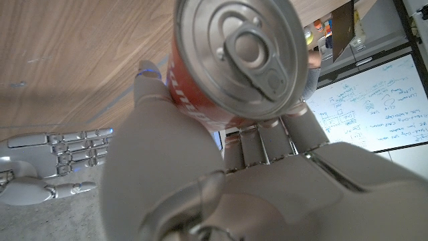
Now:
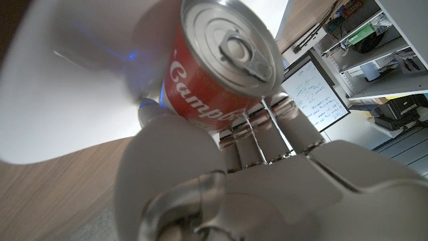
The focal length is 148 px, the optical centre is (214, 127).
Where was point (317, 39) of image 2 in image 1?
out of view
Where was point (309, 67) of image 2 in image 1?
[404, 63]
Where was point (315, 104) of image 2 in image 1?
[392, 114]
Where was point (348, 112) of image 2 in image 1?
out of view
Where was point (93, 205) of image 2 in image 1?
[113, 89]
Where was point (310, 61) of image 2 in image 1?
[409, 56]
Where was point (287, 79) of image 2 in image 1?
[363, 72]
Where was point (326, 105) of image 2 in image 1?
[409, 119]
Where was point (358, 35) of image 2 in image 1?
out of view
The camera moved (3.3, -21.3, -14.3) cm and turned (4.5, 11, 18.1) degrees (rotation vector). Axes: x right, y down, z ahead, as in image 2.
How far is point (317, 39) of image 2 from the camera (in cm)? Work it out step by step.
Same point in image 1: out of view, so can't triangulate
Depth ~ 51.3 cm
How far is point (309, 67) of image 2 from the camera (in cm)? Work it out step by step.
Same point in image 1: (404, 63)
Lens distortion: small, but non-square pixels can throw off triangulation
Depth ~ 190.1 cm
